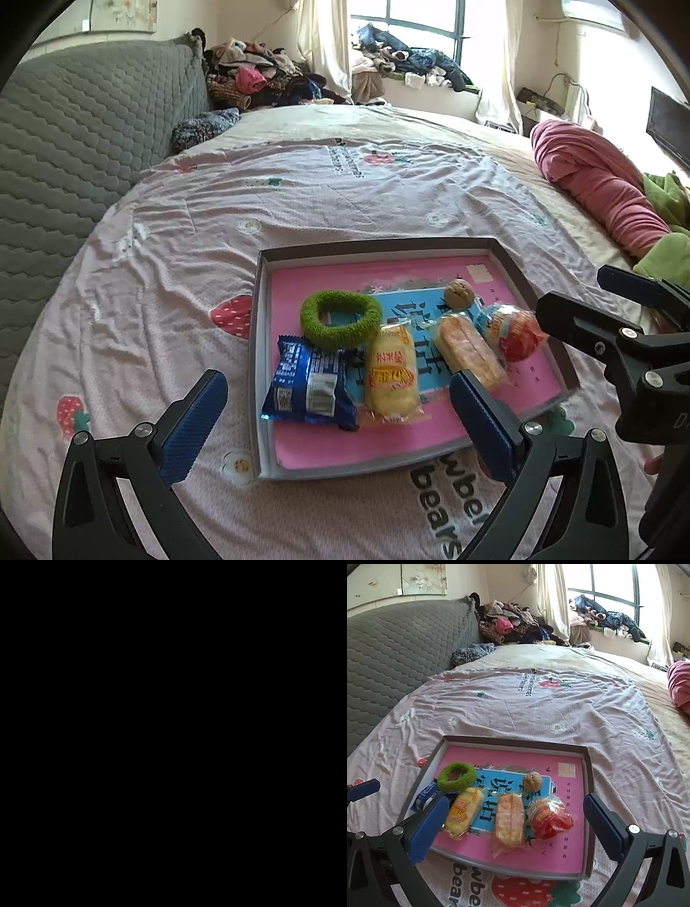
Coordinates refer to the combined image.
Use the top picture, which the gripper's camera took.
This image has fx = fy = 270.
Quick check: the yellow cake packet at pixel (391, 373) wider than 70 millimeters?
No.
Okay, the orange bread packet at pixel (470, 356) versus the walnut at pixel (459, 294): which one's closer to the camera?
The orange bread packet.
